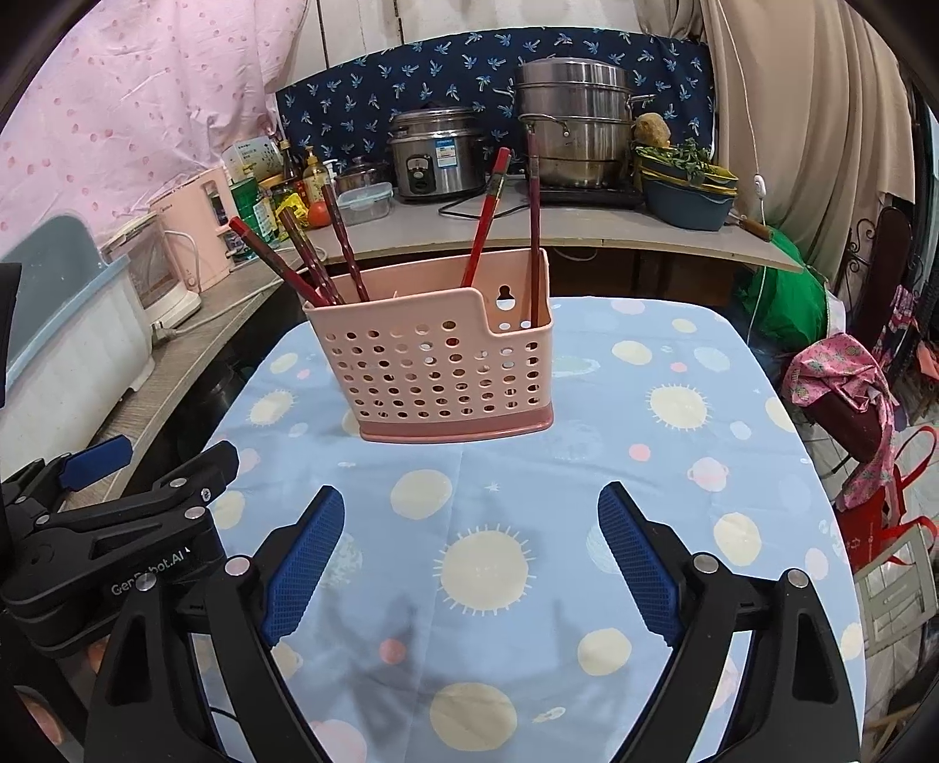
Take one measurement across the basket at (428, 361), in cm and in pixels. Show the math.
Actual size ≈ 15.9 cm
Edges: (422, 261), (443, 442)
Size in pixels = √((443 - 422)² + (442 - 261)²) = 182 px
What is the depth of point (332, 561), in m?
0.251
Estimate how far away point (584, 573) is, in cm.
22.3
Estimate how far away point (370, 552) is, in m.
0.256
